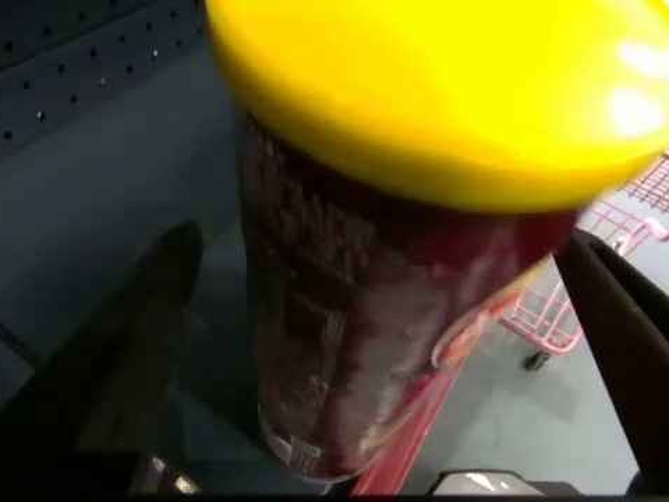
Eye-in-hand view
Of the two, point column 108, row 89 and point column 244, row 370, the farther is point column 108, row 89.
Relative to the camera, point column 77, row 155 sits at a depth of 31.9 centimetres.
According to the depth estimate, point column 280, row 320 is 10.5 centimetres from the camera.
